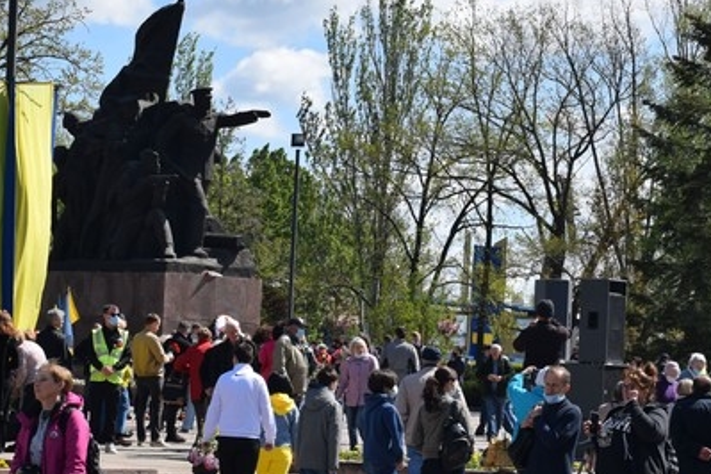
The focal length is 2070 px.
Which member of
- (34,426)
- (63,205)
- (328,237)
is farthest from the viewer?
(328,237)

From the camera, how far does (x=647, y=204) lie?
6036 centimetres

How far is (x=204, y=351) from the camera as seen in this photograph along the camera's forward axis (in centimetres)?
2713

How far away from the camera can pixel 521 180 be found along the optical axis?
6750 cm

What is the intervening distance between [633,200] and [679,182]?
10.0 ft

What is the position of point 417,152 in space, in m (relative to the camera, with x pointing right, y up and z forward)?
(2.02, 2.75, 67.30)

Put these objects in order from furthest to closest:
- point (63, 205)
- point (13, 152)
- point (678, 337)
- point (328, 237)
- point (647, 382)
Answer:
1. point (328, 237)
2. point (678, 337)
3. point (63, 205)
4. point (13, 152)
5. point (647, 382)

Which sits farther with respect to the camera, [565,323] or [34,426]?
[565,323]

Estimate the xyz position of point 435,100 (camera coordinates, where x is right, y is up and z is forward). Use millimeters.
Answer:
(2595, 4415, 67157)

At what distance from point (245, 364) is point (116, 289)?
15.9m

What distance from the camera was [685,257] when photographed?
193ft

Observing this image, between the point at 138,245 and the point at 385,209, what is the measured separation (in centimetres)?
3303

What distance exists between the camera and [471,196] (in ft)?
223

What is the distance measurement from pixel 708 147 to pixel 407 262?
1295 cm

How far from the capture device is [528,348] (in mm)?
25012

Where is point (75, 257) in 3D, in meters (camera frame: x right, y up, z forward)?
(-4.76, -0.35, 35.77)

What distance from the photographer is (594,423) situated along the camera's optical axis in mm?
16751

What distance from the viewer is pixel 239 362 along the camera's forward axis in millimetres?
19148

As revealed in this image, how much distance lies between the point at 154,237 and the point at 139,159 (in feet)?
5.34

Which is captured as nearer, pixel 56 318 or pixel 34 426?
pixel 34 426

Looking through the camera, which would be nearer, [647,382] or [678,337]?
[647,382]

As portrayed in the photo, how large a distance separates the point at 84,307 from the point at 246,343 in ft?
49.8

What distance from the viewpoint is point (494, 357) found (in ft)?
104
